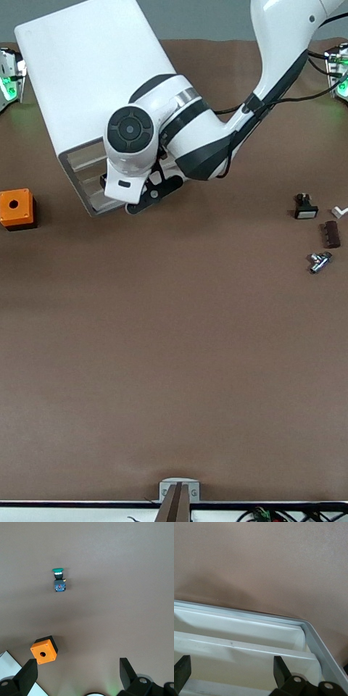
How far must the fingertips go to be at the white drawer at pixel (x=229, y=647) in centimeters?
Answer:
About 2.8 cm.
